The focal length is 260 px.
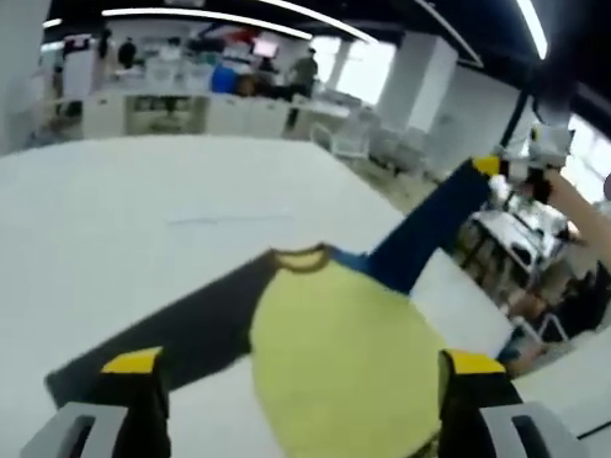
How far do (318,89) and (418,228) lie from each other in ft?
11.912

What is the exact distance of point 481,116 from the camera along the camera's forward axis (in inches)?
145.35

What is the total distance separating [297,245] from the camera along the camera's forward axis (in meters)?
0.565

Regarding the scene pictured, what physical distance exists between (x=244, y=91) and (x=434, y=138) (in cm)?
400.1

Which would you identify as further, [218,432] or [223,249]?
[223,249]

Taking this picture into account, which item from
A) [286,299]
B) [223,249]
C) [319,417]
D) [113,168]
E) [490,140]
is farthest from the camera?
[490,140]

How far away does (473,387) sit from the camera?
0.219ft

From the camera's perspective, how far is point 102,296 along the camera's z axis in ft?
1.014

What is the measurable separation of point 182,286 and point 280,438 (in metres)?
0.275

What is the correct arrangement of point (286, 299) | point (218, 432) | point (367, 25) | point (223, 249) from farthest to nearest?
point (367, 25) → point (223, 249) → point (286, 299) → point (218, 432)

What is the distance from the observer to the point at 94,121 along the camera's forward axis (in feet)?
4.960

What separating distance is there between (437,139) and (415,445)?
5.377 meters

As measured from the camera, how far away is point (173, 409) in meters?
0.227

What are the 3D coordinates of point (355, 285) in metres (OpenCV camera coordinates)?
(0.100, 0.111, 0.509)

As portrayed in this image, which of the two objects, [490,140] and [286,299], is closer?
[286,299]

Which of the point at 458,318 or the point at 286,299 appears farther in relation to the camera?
the point at 458,318

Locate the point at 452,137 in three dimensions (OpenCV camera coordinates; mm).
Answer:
(2826, -1799, 4257)

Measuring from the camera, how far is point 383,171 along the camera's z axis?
160.27 inches

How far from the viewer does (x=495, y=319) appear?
542mm

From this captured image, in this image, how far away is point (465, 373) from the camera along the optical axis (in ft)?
0.252

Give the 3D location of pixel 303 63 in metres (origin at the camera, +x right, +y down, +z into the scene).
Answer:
(-0.023, -2.974, 4.023)

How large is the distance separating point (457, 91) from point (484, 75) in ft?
2.335
